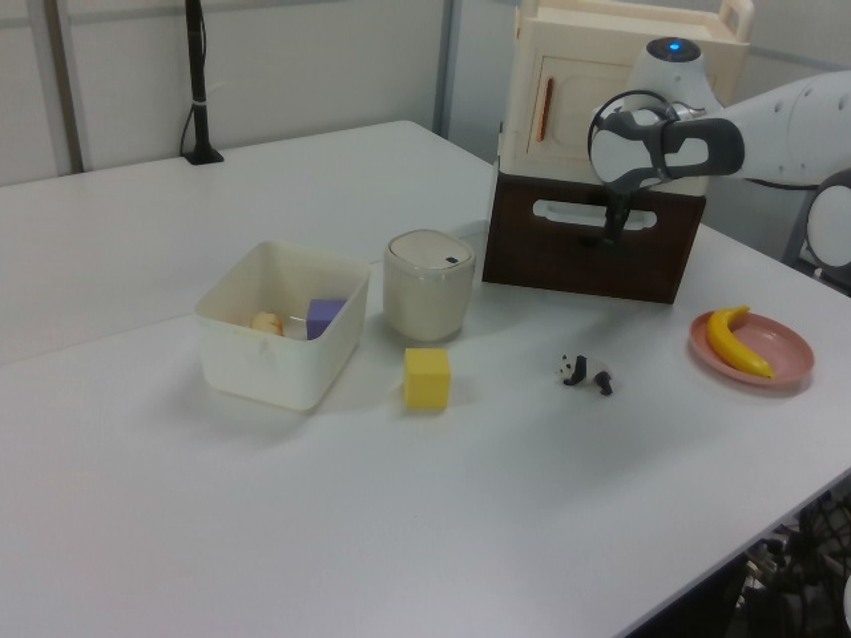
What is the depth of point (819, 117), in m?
0.751
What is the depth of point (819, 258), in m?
0.697
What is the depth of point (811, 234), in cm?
70.1
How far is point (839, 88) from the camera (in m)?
0.743
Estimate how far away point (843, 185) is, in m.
0.668
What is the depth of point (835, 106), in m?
0.737
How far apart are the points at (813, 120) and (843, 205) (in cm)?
13.7
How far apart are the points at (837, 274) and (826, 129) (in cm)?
15.0
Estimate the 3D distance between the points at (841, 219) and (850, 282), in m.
0.056
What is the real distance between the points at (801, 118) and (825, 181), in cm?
6.7
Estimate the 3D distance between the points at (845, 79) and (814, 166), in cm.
8.2
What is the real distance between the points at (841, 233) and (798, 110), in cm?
17.6
